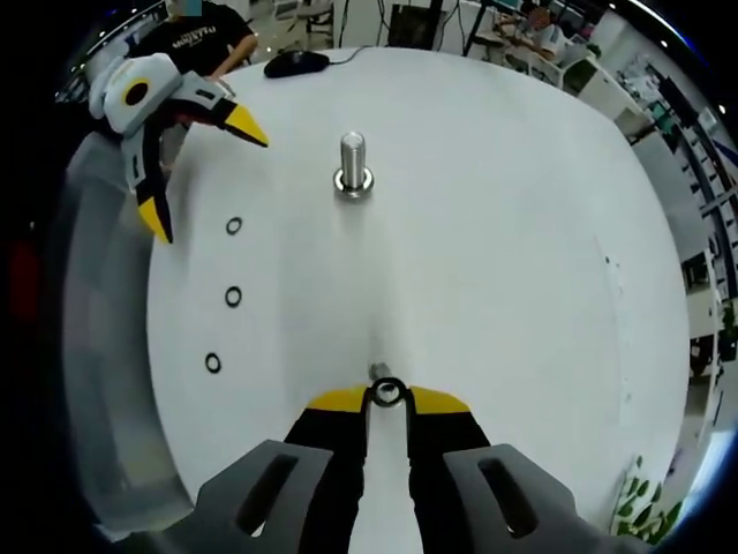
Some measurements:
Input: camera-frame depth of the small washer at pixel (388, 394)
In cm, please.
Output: The photo places the small washer at pixel (388, 394) at a depth of 12.6 cm.
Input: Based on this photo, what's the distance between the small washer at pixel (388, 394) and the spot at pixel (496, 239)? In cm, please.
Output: The spot at pixel (496, 239) lies at a distance from the small washer at pixel (388, 394) of about 18.0 cm.
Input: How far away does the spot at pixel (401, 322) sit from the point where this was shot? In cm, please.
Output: The spot at pixel (401, 322) is at a depth of 19.5 cm.
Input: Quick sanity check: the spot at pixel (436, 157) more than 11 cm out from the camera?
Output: Yes.
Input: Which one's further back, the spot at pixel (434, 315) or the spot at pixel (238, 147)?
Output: Between the spot at pixel (434, 315) and the spot at pixel (238, 147), the more distant from the lens is the spot at pixel (238, 147).
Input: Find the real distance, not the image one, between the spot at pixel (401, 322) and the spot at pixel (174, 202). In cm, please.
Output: The vector from the spot at pixel (401, 322) to the spot at pixel (174, 202) has a length of 29.4 cm.
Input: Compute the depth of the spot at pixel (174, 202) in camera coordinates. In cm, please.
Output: The estimated depth of the spot at pixel (174, 202) from the camera is 20.7 cm.
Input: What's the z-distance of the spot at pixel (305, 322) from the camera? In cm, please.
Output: Along the camera's viewing axis, the spot at pixel (305, 322) is 18.9 cm out.
